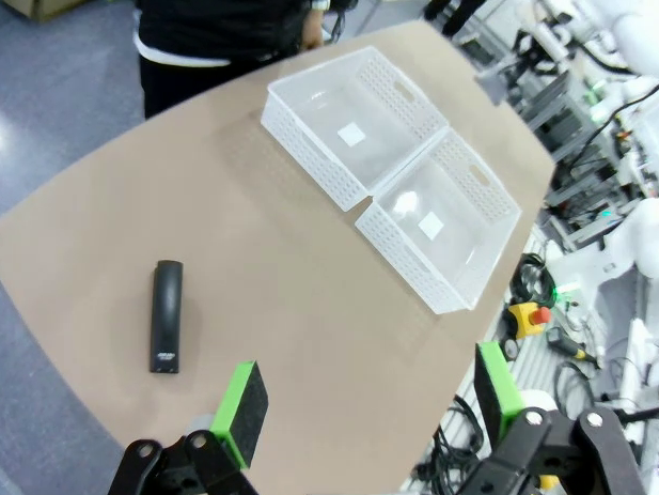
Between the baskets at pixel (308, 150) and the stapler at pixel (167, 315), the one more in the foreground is the stapler.
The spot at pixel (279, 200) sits 53.3cm from the camera.
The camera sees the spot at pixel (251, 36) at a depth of 65.4cm.
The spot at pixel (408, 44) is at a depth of 89.2cm.
